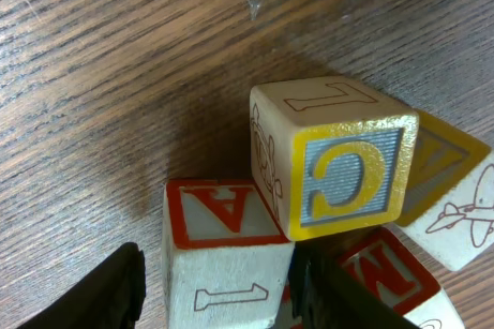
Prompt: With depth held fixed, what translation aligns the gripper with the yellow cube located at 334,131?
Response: Right by 23 mm and up by 43 mm

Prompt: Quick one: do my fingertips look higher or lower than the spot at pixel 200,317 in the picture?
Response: Higher

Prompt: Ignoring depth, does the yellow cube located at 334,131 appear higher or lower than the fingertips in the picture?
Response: Higher

